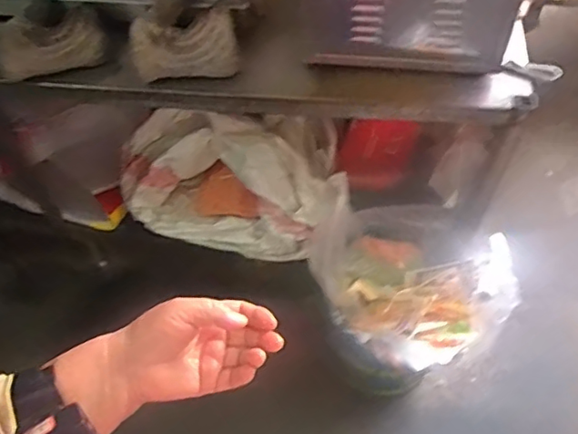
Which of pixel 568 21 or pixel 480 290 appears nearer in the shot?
pixel 480 290

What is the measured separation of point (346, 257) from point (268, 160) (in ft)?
0.951

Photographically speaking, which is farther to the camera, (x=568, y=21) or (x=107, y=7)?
(x=568, y=21)

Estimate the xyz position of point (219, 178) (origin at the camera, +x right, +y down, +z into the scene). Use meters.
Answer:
(-0.177, -0.099, 1.468)

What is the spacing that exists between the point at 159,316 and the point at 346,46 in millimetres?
652

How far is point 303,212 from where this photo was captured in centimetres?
132.9

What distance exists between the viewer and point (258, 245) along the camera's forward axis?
4.585 ft

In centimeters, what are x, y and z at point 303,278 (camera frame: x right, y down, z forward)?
(3.8, 16.1, 149.5)

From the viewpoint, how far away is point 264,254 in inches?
54.57

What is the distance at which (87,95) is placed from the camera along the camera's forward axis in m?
1.019

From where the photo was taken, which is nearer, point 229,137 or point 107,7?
point 107,7

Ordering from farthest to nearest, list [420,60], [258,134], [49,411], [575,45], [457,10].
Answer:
[575,45], [258,134], [420,60], [457,10], [49,411]

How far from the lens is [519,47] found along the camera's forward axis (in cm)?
102.6

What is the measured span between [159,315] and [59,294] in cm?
107.0

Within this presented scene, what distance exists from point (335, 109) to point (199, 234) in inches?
22.85

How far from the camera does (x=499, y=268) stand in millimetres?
1051

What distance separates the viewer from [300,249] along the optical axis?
1.357 m

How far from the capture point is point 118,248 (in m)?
1.430

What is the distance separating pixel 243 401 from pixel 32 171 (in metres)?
0.778

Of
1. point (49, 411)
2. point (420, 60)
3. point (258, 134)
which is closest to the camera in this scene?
point (49, 411)

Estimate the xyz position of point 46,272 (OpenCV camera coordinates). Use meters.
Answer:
(-0.595, 0.135, 1.413)

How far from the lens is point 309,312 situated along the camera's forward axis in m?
1.435

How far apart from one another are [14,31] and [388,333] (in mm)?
850
